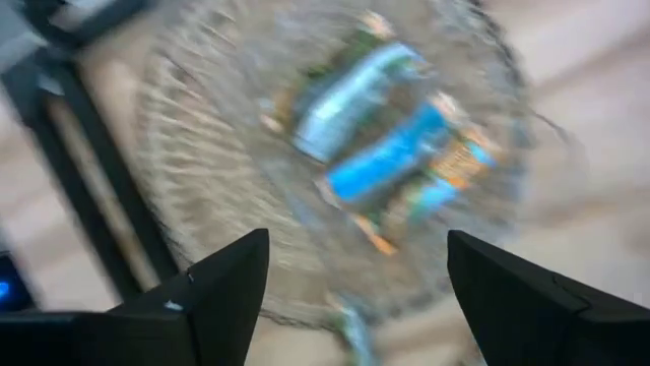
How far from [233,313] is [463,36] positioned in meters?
0.297

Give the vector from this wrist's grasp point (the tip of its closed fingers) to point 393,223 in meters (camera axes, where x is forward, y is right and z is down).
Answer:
(0.183, 0.048, 0.014)

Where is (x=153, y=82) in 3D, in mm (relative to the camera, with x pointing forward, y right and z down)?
(334, -178, -106)

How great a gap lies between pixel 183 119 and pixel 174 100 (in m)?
0.021

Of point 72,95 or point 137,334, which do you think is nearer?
point 137,334

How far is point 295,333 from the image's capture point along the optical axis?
352mm

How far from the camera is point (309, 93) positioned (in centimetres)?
29.7

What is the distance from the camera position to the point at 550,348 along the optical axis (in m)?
0.063

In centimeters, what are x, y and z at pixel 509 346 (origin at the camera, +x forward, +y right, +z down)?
(7.5, 4.2, 3.7)

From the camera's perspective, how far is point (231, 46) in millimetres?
315

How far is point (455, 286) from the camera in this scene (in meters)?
0.097

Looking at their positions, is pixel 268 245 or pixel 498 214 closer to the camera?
pixel 268 245

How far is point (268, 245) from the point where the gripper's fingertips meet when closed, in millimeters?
30

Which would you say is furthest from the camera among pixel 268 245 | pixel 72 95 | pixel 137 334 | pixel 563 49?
pixel 72 95

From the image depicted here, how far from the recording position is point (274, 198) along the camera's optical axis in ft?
1.078

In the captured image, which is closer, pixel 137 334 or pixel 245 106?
pixel 137 334

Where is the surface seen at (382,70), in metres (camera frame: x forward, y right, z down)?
(0.276, 0.046, -0.097)

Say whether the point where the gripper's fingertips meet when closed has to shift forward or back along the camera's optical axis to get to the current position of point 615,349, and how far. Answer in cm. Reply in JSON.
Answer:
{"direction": "back", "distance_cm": 5.9}

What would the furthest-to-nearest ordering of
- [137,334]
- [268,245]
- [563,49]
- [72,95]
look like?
[72,95], [563,49], [268,245], [137,334]

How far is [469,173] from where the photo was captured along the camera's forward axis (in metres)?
0.274

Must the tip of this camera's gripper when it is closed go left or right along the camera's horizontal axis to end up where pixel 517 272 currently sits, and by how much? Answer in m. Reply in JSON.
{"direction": "right", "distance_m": 0.033}

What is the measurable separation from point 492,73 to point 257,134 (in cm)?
22.0

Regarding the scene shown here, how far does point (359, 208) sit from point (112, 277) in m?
0.281

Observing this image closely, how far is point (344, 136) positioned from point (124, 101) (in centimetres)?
24.0

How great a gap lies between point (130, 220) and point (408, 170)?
0.954 feet

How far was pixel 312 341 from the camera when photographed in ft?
1.151

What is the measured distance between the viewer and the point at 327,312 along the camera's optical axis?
33.9 centimetres
